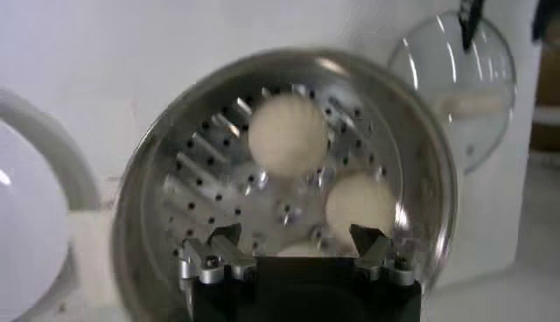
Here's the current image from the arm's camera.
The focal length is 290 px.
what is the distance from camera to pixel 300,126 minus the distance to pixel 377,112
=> -4.7 cm
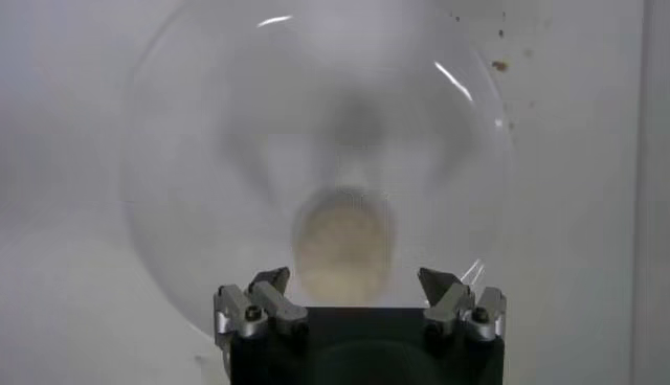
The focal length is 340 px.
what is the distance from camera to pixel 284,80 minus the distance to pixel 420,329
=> 13.2 cm
